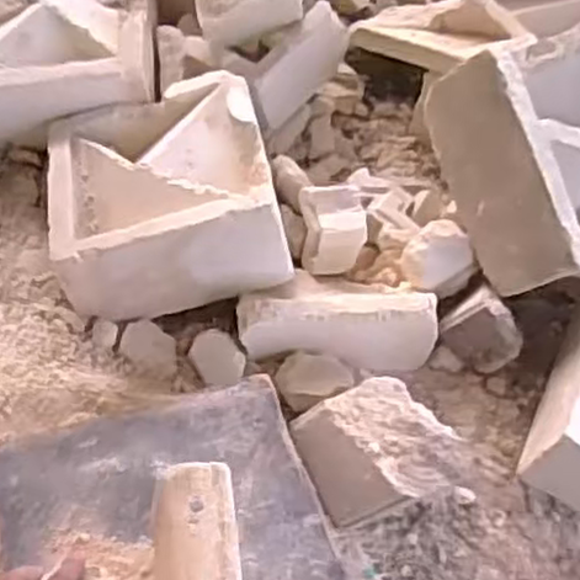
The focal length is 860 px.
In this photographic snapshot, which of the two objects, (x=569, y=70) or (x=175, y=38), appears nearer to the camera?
(x=569, y=70)

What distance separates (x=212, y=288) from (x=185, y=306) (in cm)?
3.4

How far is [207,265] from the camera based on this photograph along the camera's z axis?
75.7cm

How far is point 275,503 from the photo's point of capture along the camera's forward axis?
25.63 inches

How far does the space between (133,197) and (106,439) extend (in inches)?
9.45

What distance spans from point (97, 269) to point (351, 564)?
33.1 cm

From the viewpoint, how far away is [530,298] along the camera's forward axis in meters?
0.91

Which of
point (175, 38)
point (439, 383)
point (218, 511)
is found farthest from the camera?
point (175, 38)

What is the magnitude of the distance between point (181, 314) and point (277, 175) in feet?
0.55

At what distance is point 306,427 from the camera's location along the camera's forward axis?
72.0 cm

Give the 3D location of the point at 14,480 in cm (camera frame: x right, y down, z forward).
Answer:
(-21.5, 14.8, 63.9)

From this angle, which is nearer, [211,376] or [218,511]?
[218,511]

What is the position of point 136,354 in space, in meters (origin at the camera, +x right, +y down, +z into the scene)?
(-0.139, 0.058, 0.766)

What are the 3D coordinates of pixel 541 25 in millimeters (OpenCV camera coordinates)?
(253, -264, 963)

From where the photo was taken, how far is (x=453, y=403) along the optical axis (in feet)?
2.66

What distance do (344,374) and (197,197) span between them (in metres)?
0.20

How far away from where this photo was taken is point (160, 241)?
72.6cm

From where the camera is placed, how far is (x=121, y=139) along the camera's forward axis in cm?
84.1

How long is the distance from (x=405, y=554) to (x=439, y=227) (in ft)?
0.96

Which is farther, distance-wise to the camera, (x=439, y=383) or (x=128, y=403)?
(x=439, y=383)

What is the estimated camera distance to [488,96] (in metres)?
0.76

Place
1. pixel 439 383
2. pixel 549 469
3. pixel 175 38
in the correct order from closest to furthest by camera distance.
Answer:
pixel 549 469 → pixel 439 383 → pixel 175 38

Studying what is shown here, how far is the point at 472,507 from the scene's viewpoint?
750 mm
